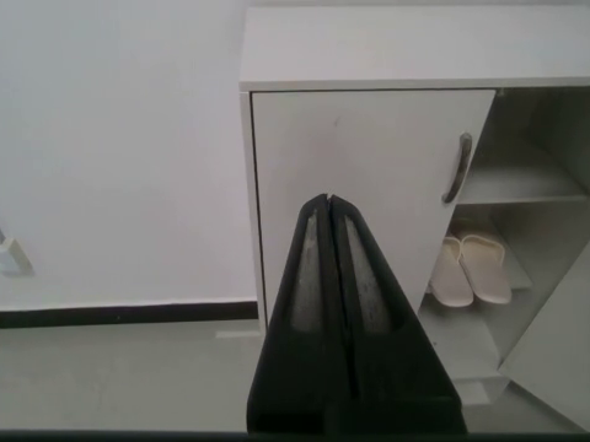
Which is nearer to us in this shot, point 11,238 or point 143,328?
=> Point 11,238
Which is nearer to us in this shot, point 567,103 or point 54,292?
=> Point 567,103
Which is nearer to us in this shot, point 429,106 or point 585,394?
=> Point 429,106
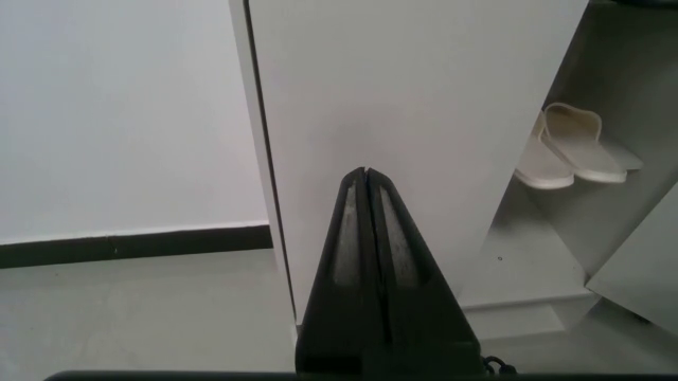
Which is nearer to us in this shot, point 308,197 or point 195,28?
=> Point 308,197
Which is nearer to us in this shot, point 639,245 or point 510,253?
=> Point 639,245
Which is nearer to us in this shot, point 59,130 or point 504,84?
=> Point 504,84
